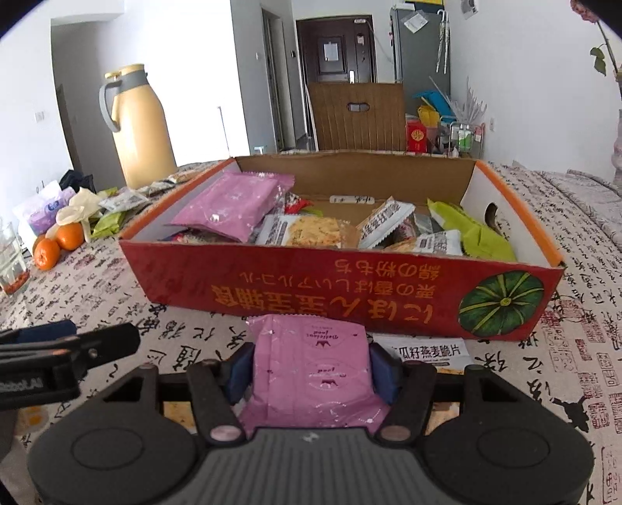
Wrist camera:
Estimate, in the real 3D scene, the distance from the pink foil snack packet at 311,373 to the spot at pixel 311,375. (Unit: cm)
0.1 centimetres
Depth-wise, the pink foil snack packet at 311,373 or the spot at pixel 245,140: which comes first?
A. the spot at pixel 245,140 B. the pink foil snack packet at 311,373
B.
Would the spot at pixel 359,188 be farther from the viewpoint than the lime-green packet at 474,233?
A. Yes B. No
A.
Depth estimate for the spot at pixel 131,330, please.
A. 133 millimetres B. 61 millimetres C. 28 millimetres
A.
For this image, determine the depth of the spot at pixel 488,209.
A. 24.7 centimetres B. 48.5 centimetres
A.
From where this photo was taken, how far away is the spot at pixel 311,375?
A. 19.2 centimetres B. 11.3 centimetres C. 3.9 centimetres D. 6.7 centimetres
B.
